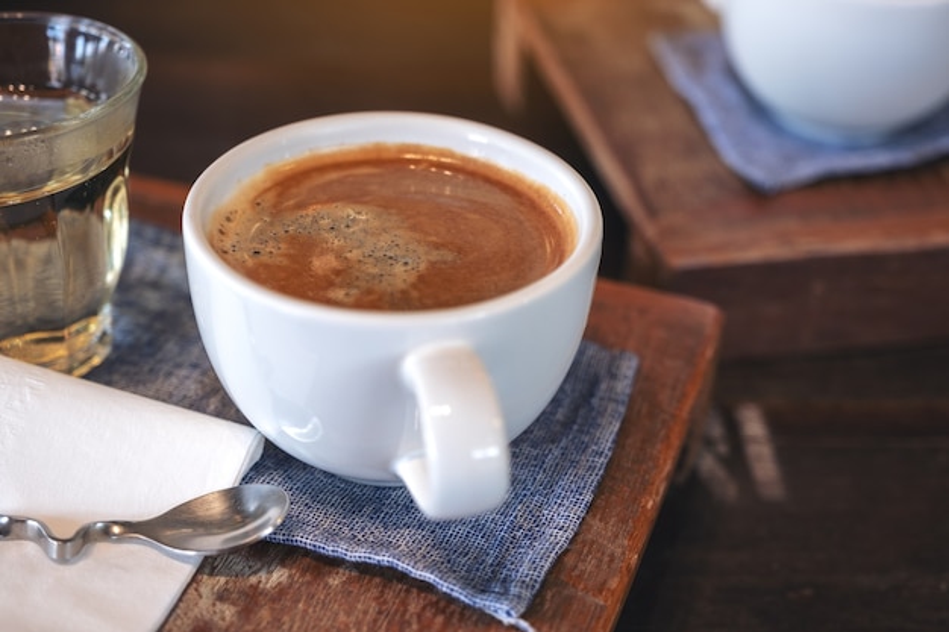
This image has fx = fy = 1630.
Input: Report the longest visible dimension of the coffee foam. A rough figure will do.
Output: about 87 millimetres
Input: If I'm looking through this camera, how far away is the coffee foam? A rough figure will do.
Output: about 395 millimetres
